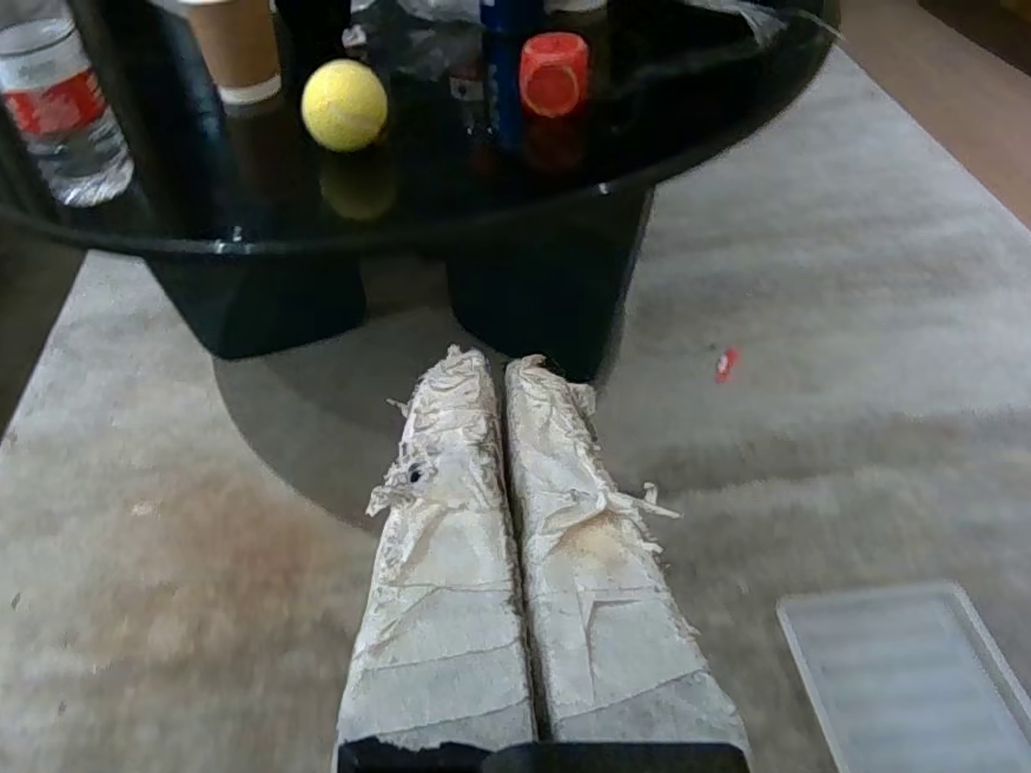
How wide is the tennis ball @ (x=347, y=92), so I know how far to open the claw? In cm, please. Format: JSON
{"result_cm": 6.4}

